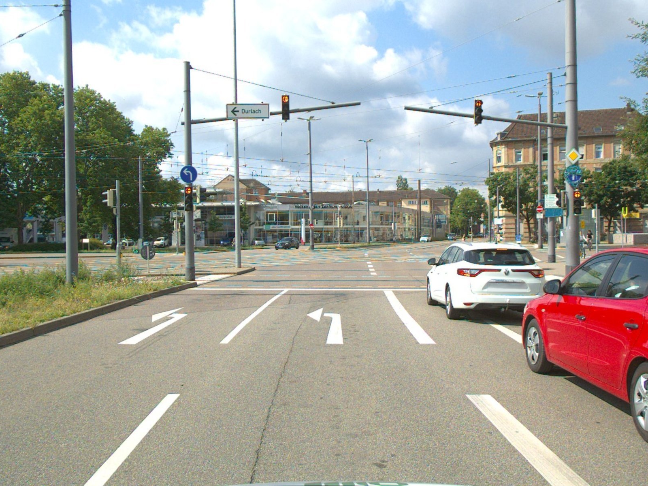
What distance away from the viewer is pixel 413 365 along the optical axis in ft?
25.9

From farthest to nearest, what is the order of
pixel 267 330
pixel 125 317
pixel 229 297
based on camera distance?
pixel 229 297
pixel 125 317
pixel 267 330

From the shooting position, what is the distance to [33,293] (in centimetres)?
1487

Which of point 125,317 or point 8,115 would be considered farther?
point 8,115

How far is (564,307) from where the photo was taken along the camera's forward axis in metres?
6.87

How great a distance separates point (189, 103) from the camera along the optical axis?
74.3 ft

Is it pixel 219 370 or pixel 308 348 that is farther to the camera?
pixel 308 348

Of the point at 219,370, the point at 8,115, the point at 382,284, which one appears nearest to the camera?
the point at 219,370

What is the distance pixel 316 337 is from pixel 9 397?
4833 mm

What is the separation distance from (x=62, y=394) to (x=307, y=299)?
10169mm

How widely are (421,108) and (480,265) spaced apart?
12.6 metres

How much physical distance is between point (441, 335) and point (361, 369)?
9.79 feet

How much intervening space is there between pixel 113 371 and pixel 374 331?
15.1 ft

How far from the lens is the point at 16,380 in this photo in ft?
22.3

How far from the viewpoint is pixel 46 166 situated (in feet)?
241

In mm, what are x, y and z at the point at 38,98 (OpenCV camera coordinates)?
(-33370, -16087, 76137)

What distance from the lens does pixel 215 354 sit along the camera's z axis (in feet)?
27.8

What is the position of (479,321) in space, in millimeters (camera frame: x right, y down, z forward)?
(2857, 1383, 12056)

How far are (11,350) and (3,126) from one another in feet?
248

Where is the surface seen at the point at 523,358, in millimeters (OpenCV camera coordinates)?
(2560, 1410, 8424)

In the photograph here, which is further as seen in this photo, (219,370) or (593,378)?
(219,370)

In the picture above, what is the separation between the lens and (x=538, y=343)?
757cm

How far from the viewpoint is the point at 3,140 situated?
246 feet
